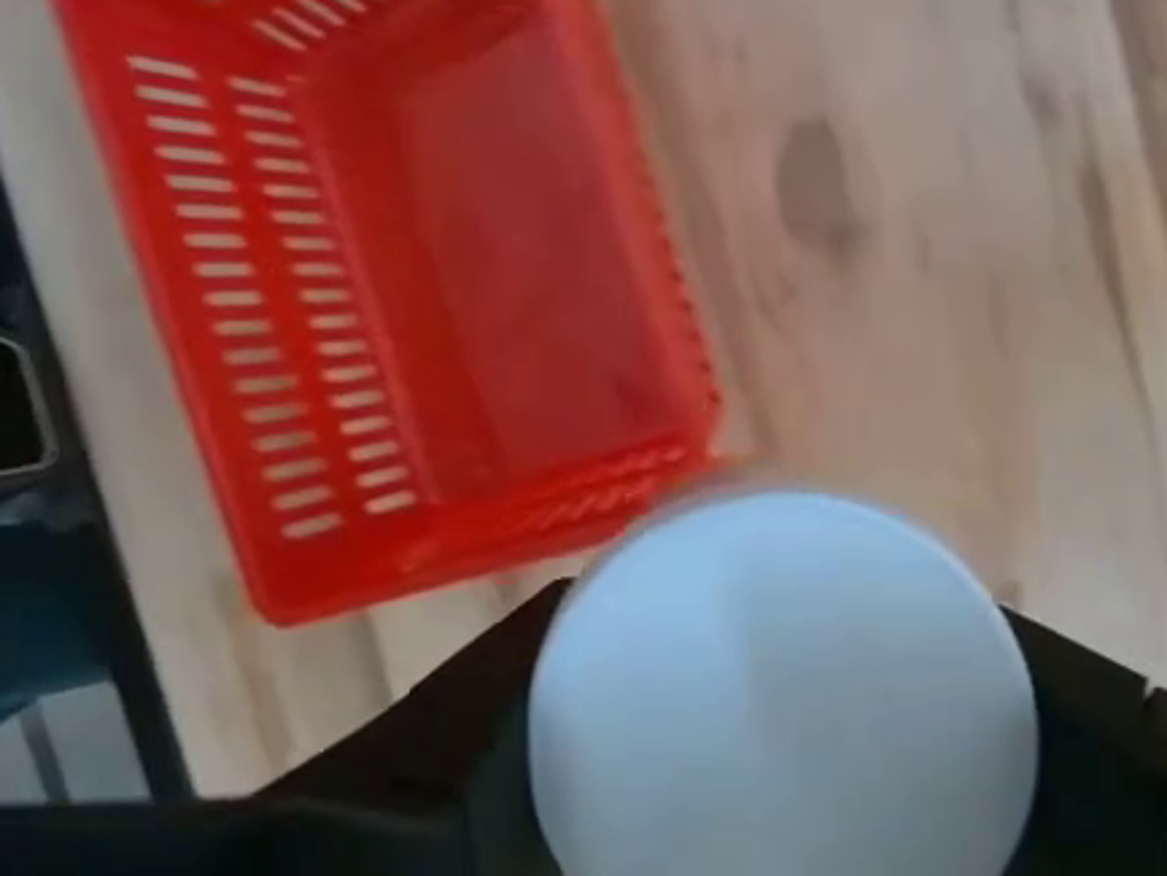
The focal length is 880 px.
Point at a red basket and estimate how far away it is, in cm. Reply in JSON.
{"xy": [373, 141], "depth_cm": 22.4}
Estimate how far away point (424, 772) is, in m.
0.062
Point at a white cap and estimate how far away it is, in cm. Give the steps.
Location: (785, 739)
Edge pixels: (529, 718), (1033, 718)
Apparent span = 1033 − 529 = 504 px
True span ≈ 4.3 cm
Depth = focal length × true span ÷ apparent span = 880 × 4.3 ÷ 504 = 7.5 cm
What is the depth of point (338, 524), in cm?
19.9
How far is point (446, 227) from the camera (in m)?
0.223
